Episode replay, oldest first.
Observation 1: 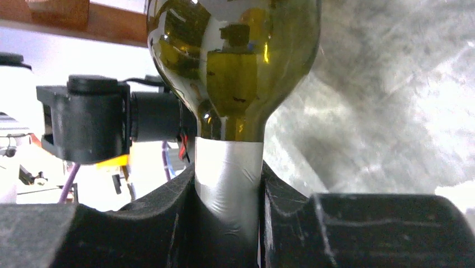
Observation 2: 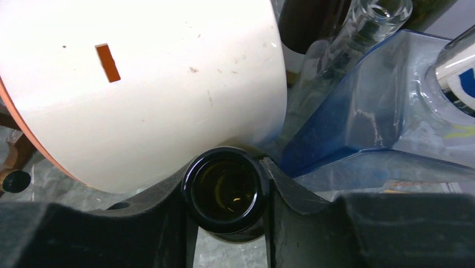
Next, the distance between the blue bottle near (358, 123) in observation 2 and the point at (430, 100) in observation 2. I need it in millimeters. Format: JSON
{"estimate_mm": 33}

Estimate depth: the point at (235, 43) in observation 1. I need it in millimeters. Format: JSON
{"estimate_mm": 82}

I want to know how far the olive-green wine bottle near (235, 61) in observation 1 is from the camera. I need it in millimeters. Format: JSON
{"estimate_mm": 84}

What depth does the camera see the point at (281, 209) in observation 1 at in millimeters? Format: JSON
{"estimate_mm": 70}

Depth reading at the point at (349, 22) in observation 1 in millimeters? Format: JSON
{"estimate_mm": 135}

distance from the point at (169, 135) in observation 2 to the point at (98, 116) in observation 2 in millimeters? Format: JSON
{"estimate_mm": 46}

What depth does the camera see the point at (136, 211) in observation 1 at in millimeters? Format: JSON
{"estimate_mm": 68}

